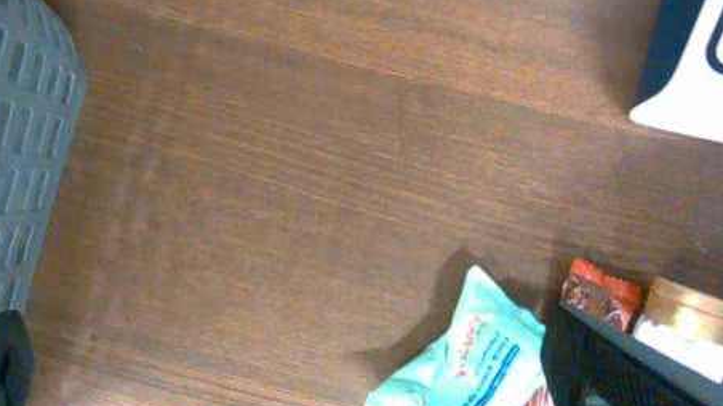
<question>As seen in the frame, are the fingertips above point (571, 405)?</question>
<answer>Yes.</answer>
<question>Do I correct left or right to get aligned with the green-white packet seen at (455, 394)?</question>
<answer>My answer: right.</answer>
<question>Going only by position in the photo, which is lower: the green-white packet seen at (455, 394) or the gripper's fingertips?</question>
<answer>The green-white packet seen at (455, 394) is lower in the photo.</answer>
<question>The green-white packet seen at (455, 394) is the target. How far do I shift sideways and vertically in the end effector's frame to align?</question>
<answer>Move the gripper 109 mm right and 221 mm down.</answer>
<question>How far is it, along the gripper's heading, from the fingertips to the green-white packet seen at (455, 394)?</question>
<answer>Something like 167 mm.</answer>
